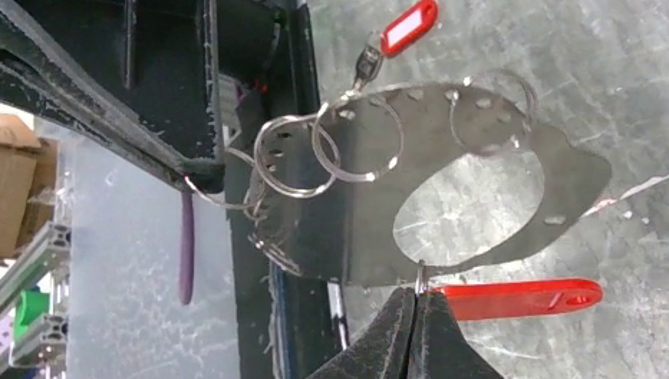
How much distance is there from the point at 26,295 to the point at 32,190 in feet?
0.742

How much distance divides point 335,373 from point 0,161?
109.9 centimetres

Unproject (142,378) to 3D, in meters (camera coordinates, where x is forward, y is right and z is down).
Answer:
(0.599, -0.173, 0.174)

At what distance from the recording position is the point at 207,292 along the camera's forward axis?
53.1 cm

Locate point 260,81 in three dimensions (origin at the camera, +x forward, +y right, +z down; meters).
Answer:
(0.505, -0.055, -0.083)

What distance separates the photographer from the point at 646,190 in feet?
0.817

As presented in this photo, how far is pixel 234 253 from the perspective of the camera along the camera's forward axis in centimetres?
50.7

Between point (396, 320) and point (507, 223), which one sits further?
point (507, 223)

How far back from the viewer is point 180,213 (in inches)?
23.76

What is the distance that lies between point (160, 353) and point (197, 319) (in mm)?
72

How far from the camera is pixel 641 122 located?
25.8 centimetres

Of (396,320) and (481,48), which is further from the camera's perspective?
(481,48)

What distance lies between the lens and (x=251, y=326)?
46.5 centimetres

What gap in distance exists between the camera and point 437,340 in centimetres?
10.4

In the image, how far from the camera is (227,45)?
1.571ft

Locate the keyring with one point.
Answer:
[349,230]

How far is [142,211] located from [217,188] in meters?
0.517

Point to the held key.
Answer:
(513, 297)

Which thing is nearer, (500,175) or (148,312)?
(500,175)
